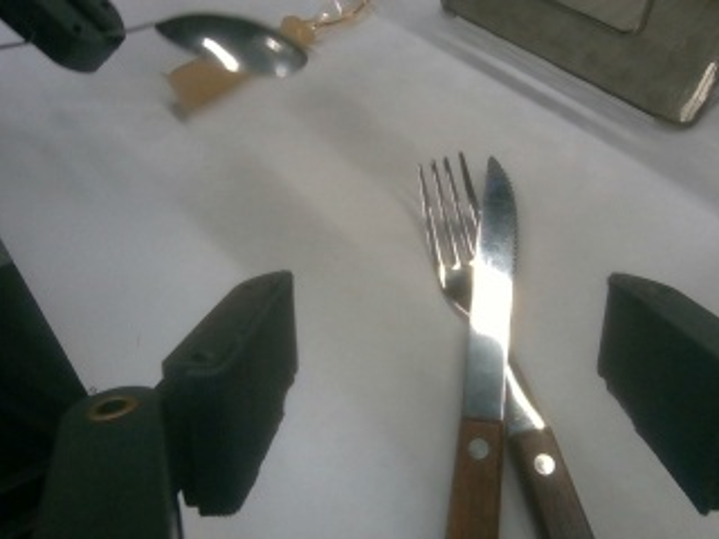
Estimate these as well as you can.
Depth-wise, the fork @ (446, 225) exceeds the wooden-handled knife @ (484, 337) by 3.4 centimetres.
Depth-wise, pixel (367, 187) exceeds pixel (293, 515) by 6.2 centimetres.
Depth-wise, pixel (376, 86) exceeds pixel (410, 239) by 5.0 centimetres.
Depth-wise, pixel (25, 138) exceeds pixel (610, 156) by 6.2 centimetres.
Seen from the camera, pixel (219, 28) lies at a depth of 16.5 centimetres.
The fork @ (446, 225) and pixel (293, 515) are 11.6 centimetres apart.
